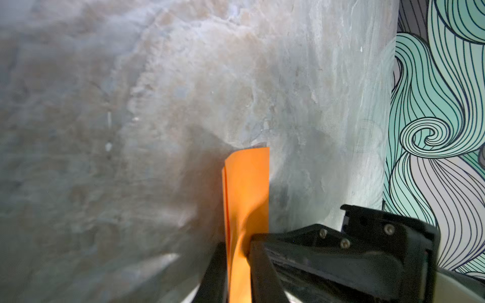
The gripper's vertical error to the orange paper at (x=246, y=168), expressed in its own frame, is 1.3 inches up.
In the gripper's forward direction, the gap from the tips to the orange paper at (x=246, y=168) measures 1.1 inches.
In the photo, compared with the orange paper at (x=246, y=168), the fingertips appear lower.
